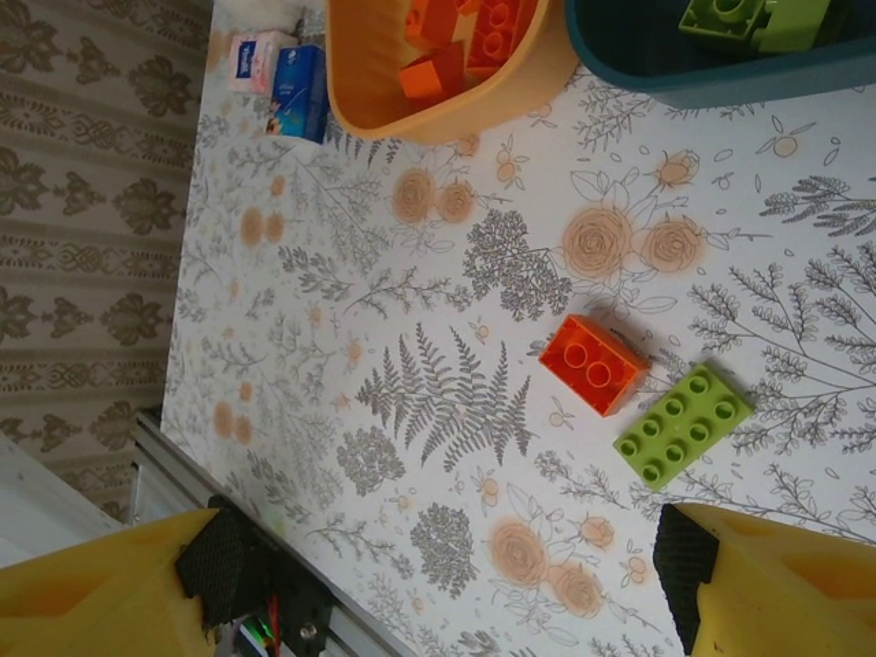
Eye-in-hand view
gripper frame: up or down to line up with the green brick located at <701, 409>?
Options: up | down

down

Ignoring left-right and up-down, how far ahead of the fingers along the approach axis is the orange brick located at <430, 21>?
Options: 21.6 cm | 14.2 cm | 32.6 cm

32.6 cm

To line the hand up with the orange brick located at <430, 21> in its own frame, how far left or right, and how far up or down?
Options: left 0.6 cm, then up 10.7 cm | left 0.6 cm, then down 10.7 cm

left 0.6 cm, then up 10.7 cm

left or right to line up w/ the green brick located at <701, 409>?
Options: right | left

right

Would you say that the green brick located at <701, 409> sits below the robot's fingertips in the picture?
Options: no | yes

no

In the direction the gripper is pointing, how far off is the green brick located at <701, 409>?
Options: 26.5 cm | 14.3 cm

14.3 cm

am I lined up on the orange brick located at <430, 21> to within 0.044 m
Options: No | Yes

No

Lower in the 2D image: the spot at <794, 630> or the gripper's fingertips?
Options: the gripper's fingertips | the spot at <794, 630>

the spot at <794, 630>

